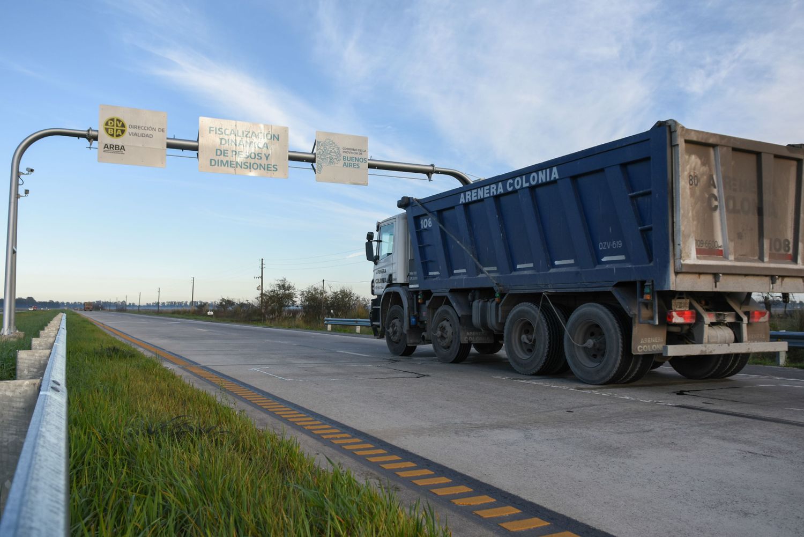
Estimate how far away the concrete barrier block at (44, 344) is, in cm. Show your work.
Edge pixels: (31, 343), (53, 343)
Physical size ≈ 30.5 cm
Apparent size = 53 − 31 = 22 px
Focal length ≈ 610 px
Depth = focal length × physical size ÷ apparent size = 610 × 30.5 ÷ 22 = 845.7 cm
